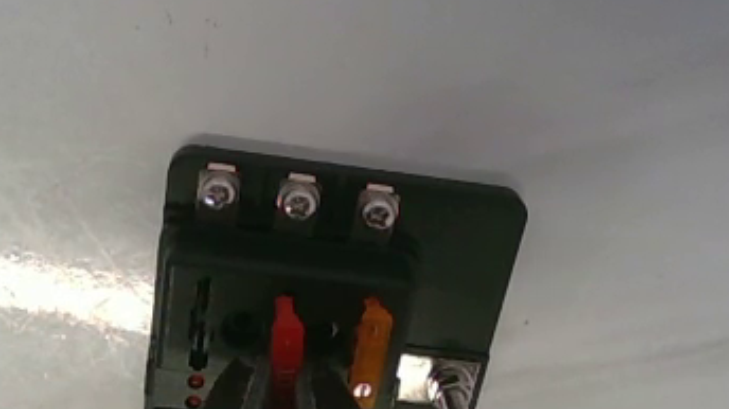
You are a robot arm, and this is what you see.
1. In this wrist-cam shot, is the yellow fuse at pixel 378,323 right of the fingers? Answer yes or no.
Yes.
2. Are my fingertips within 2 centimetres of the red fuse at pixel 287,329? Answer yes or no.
Yes.
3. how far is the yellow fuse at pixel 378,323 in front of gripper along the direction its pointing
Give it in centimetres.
1.3
